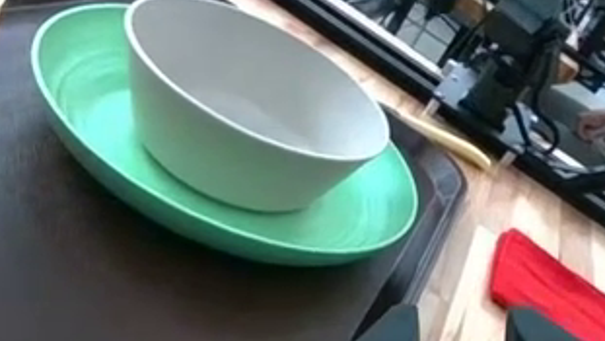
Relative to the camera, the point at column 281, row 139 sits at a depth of 47.7cm.
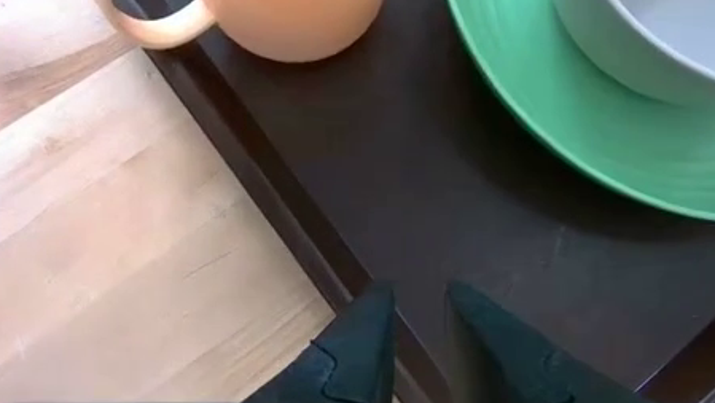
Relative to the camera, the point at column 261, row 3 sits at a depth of 18.8cm.
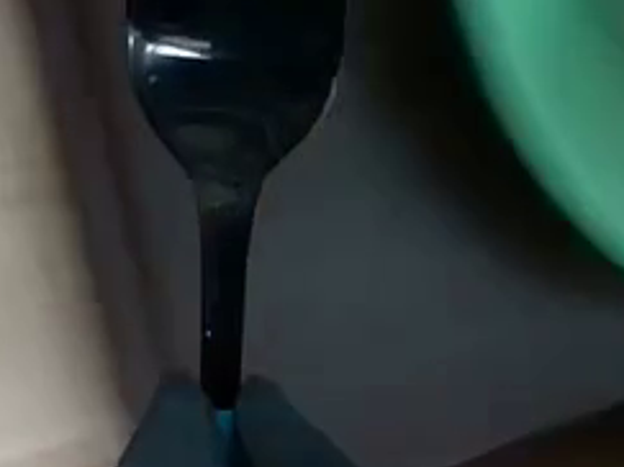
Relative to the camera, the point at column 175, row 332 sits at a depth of 22.9cm.
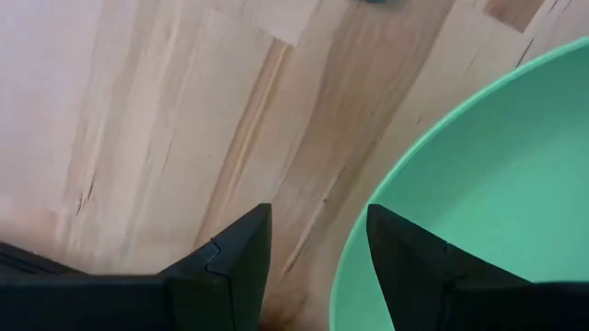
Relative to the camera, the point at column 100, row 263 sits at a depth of 17.8cm.
